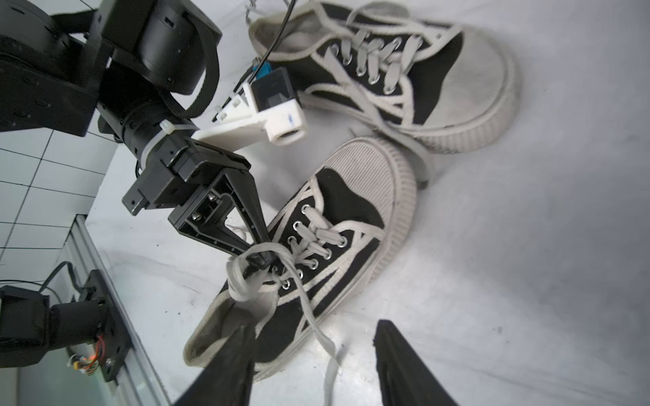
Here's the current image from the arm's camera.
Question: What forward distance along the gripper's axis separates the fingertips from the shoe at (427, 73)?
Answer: 136 millimeters

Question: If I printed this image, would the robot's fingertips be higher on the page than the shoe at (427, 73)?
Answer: no

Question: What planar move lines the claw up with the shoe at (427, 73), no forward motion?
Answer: 84 millimeters to the right / 93 millimeters up

